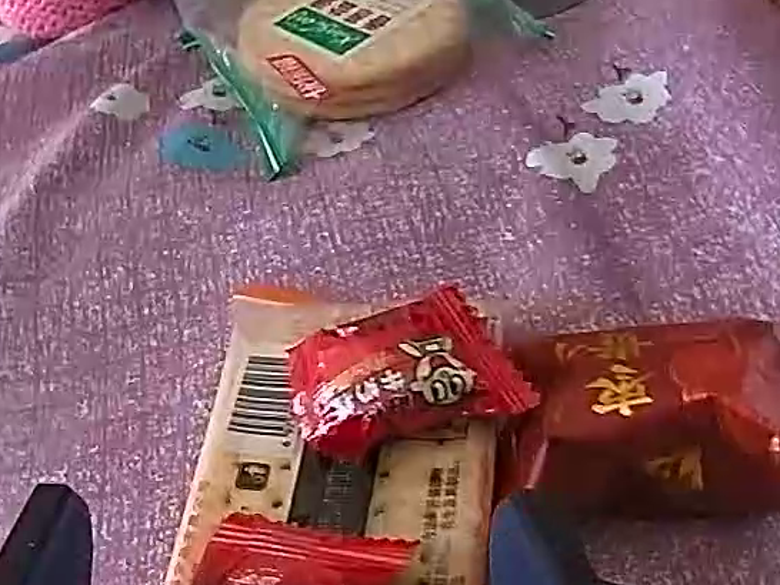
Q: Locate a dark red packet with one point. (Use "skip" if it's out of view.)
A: (689, 424)
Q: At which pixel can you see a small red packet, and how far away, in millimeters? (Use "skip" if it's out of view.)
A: (403, 388), 150 mm
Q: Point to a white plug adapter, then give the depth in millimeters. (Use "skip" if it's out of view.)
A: skip
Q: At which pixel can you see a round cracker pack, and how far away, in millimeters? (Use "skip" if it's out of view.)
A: (353, 39), 267 mm
